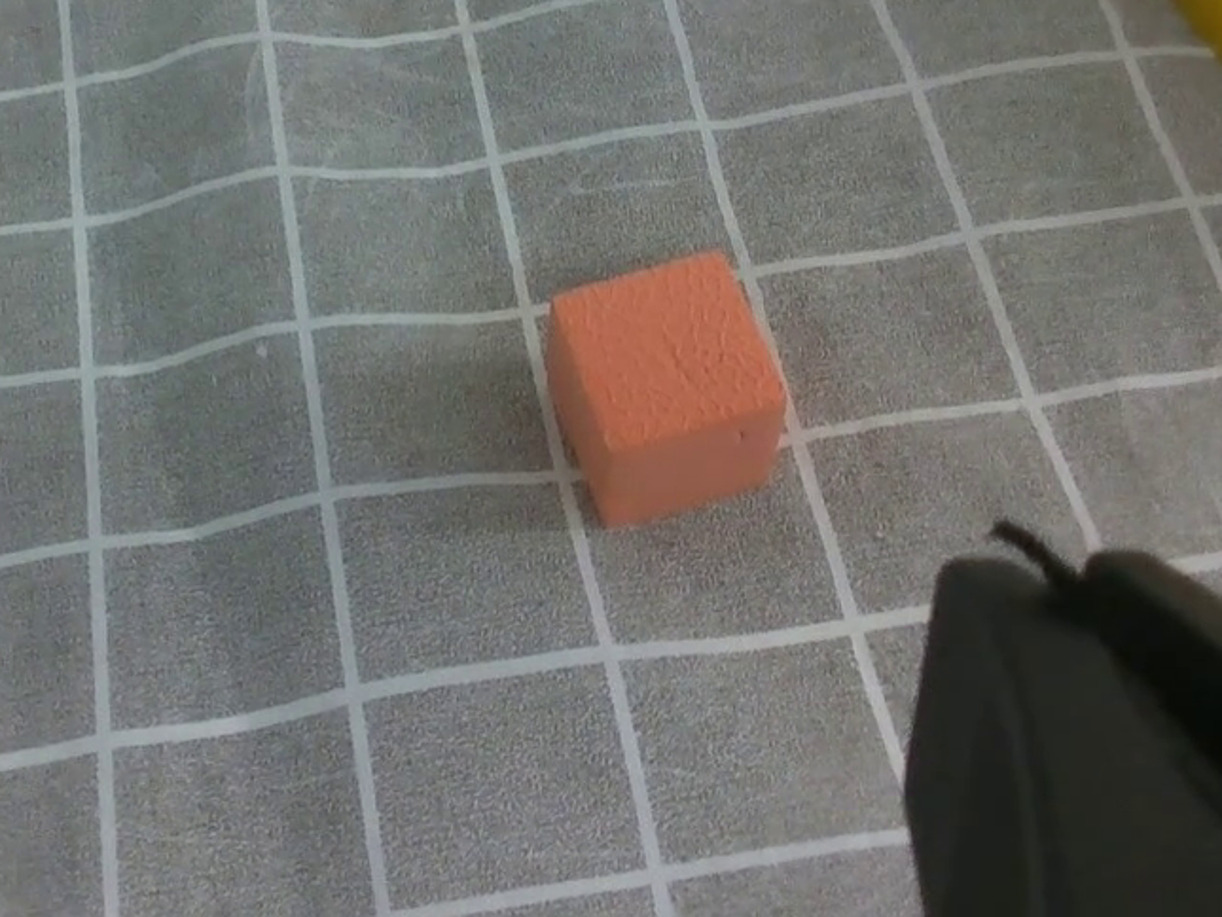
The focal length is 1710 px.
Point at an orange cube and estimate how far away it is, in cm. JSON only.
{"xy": [664, 364], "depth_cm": 31.6}
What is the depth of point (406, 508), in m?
0.336
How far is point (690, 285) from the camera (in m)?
0.324
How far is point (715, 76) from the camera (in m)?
0.391
